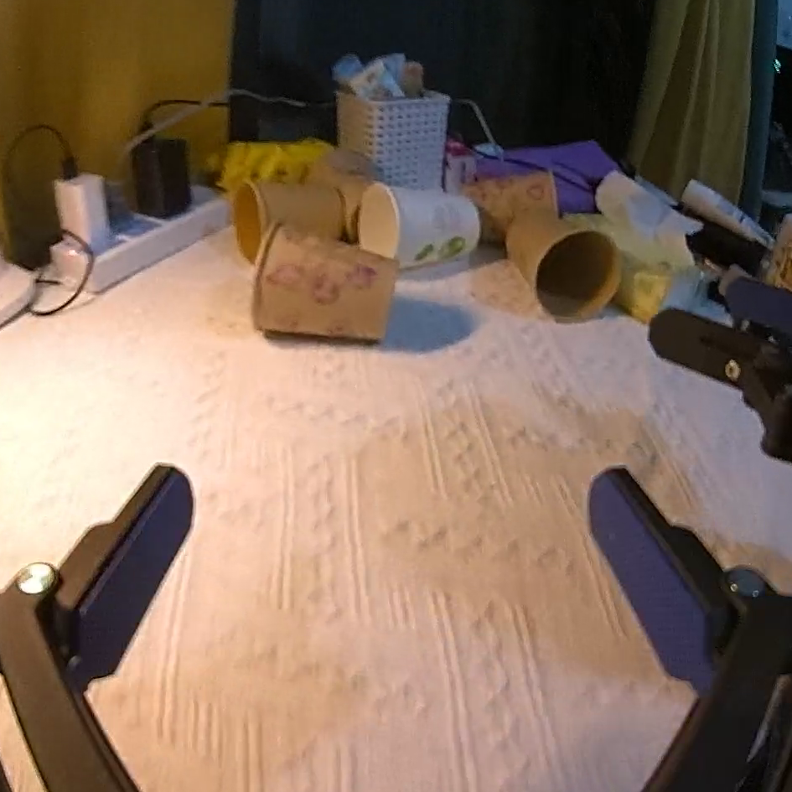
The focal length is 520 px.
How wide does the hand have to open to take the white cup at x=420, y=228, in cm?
5.9
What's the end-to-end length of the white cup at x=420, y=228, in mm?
98
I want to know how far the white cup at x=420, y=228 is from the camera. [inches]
15.0
